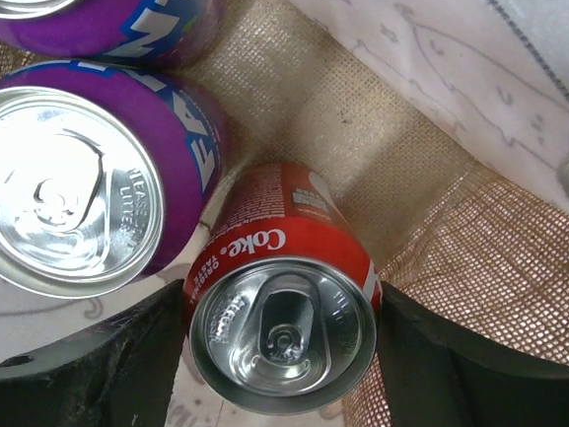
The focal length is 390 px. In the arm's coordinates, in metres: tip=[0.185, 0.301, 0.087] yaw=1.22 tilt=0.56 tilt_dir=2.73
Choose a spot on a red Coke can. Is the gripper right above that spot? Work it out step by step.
Red Coke can: at (282, 329)
Spot straight below the gripper: (280, 286)
Gap right in the image ~ 0.000 m
Gap up in the image ~ 0.009 m (as if seen from straight overhead; perspective puts the point's pixel below the landing spot)
Image right, in the arm's axes = (cos(yaw), sin(yaw)) = (cos(1.22), sin(1.22)) = (0.344, 0.939)
Image up, in the arm's axes = (-sin(yaw), cos(yaw)) = (-0.939, 0.344)
Move = gap right * image right + gap up * image up = 0.000 * (0.344, 0.939) + 0.009 * (-0.939, 0.344) = (-0.008, 0.003) m
Goal = tip + move = (0.185, 0.301) + (-0.008, 0.003) = (0.177, 0.304) m
Length of the move = sqrt((-0.008)**2 + 0.003**2) = 0.009 m
Lined up (within 0.02 m)? 0.009 < 0.02, so yes
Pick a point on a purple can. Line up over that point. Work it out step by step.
Purple can: at (73, 191)
Spot straight below the gripper: (280, 286)
Gap right in the image ~ -0.052 m
Gap up in the image ~ 0.046 m
Image right, in the arm's axes = (cos(yaw), sin(yaw)) = (cos(1.22), sin(1.22)) = (0.344, 0.939)
Image up, in the arm's axes = (-sin(yaw), cos(yaw)) = (-0.939, 0.344)
Move = gap right * image right + gap up * image up = -0.052 * (0.344, 0.939) + 0.046 * (-0.939, 0.344) = (-0.061, -0.033) m
Goal = tip + move = (0.185, 0.301) + (-0.061, -0.033) = (0.124, 0.268) m
Length of the move = sqrt((-0.061)**2 + (-0.033)**2) = 0.069 m
Already lined up (within 0.02 m)? 0.069 >= 0.02, so no
